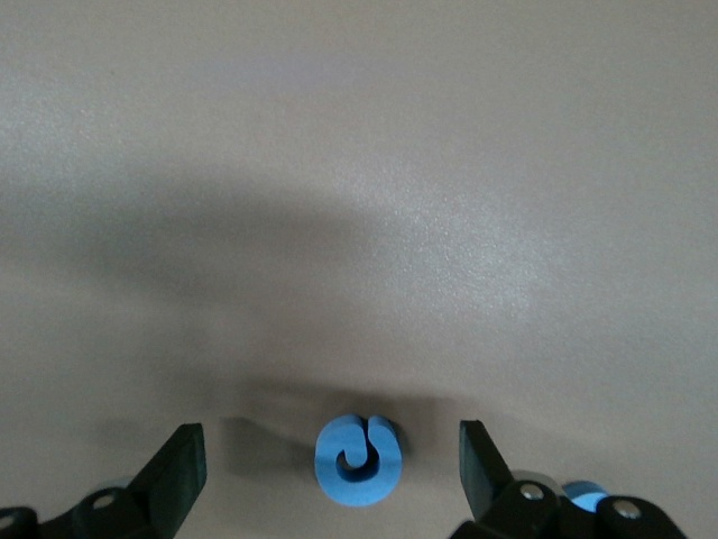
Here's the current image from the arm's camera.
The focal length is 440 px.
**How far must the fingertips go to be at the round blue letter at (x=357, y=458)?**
Approx. 15 millimeters.

